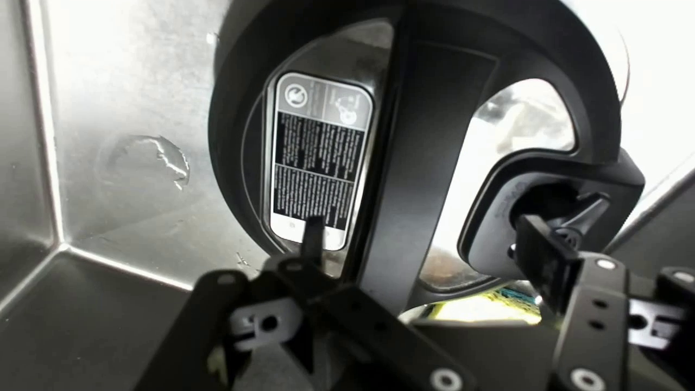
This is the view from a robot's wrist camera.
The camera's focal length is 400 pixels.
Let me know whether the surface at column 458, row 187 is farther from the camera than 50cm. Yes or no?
No
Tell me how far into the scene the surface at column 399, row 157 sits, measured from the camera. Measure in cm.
16.1cm
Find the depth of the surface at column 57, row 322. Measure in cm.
30.4cm
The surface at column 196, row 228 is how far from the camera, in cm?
31.8cm
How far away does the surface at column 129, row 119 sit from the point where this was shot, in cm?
26.1cm
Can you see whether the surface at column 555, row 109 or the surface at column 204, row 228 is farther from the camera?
The surface at column 204, row 228
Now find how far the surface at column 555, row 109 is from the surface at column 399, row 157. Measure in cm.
8.1cm
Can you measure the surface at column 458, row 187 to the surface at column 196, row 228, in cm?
21.1cm
